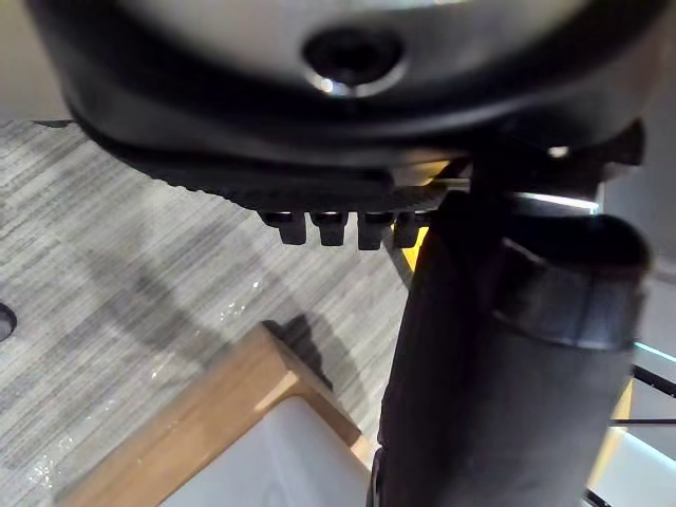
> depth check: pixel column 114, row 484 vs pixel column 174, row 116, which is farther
Pixel column 114, row 484
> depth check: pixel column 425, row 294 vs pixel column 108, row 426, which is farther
Pixel column 108, row 426
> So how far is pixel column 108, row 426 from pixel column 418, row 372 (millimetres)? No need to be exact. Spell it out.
Eight hundred sixty-five millimetres
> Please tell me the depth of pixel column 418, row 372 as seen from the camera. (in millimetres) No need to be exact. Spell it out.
Sixty-one millimetres
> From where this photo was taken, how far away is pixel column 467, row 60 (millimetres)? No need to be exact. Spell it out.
Forty-two millimetres
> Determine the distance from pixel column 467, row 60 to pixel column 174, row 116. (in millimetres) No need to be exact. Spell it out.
Forty-two millimetres
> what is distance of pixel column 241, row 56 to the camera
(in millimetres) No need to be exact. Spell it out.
Forty-one millimetres
